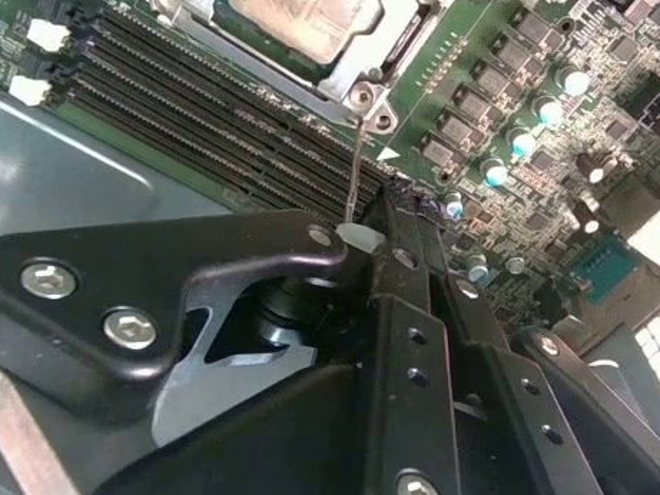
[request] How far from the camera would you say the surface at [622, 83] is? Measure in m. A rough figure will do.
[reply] 0.19 m
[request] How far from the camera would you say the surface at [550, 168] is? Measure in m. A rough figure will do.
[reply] 0.21 m
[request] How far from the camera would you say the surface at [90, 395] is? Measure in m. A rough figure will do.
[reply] 0.07 m
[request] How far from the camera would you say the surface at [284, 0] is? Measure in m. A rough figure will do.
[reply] 0.18 m
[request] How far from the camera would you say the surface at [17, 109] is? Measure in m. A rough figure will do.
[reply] 0.20 m
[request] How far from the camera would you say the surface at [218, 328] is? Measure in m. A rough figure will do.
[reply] 0.10 m
